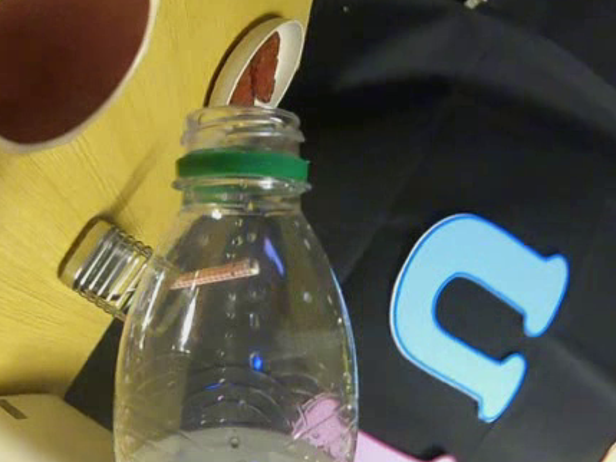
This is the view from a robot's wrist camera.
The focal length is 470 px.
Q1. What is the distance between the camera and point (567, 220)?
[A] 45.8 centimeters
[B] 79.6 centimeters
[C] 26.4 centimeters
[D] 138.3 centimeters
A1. [B]

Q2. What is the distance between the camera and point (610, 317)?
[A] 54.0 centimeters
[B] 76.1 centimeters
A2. [B]

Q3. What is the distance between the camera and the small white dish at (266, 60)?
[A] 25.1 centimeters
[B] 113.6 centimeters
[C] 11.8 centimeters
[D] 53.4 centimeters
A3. [D]

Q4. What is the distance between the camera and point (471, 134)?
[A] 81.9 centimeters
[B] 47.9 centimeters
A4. [A]

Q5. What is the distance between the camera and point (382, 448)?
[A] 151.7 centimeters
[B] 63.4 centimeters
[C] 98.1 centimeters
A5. [B]

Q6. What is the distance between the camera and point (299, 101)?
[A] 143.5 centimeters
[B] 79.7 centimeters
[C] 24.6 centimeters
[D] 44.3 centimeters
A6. [B]

